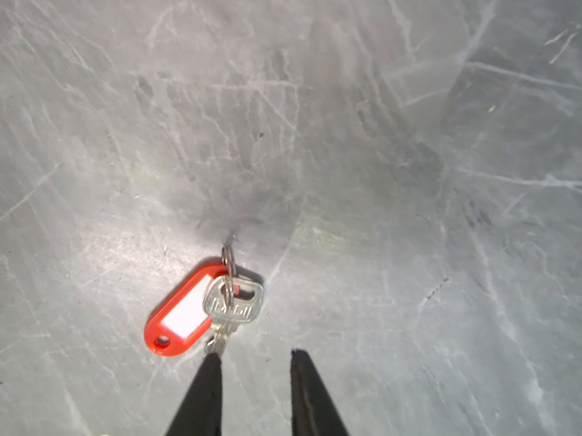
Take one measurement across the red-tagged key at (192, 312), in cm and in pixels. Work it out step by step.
Actual size: about 2.2 cm
Edges: (172, 293), (208, 327)
Size in the image = sqrt((208 - 172)^2 + (327 - 293)^2) = 50 px
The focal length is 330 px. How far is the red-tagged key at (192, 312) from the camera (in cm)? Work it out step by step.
Distance = focal length * actual size / size in the image = 330 * 2.2 / 50 = 14.5 cm
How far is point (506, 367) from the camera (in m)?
0.162
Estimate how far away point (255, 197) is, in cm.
13.5
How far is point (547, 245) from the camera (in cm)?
14.9
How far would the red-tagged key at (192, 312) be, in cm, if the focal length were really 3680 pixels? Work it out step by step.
Distance = focal length * actual size / size in the image = 3680 * 2.2 / 50 = 161.9 cm
